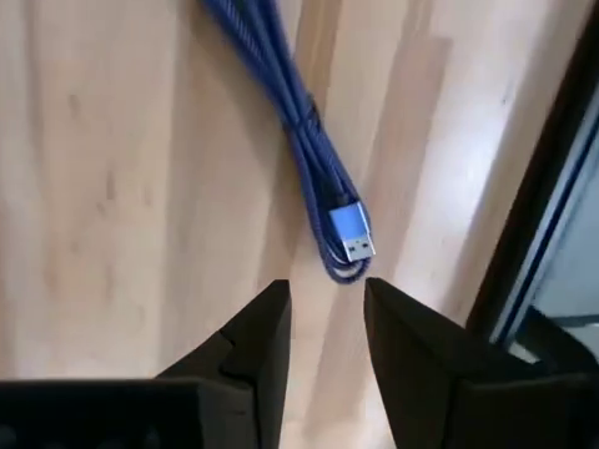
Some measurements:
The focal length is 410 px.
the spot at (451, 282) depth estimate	9.3 in
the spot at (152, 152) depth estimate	6.0 in
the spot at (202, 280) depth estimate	7.2 in
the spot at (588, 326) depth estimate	10.9 in
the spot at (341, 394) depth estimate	9.9 in
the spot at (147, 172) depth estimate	6.1 in
